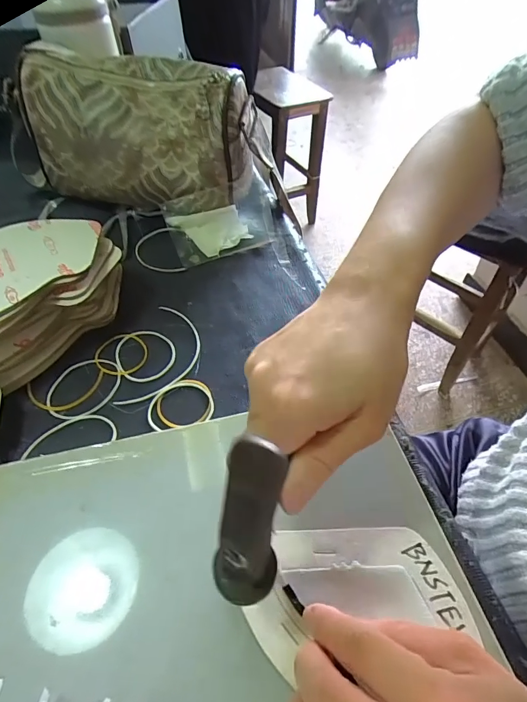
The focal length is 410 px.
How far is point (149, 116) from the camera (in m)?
0.385
